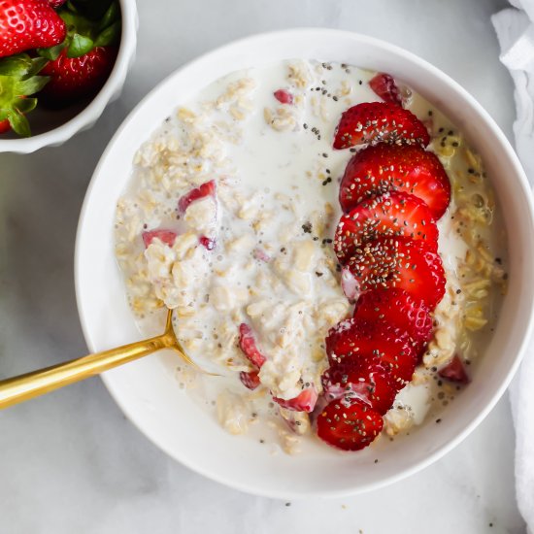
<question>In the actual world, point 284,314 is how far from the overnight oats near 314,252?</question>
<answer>2.3 centimeters</answer>
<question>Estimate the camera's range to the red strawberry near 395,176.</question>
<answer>40.6 centimeters</answer>
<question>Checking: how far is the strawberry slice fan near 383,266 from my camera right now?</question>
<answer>40.2 centimeters</answer>
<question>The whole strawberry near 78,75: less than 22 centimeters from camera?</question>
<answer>no</answer>
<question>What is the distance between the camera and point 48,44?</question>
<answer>39.5 centimeters</answer>
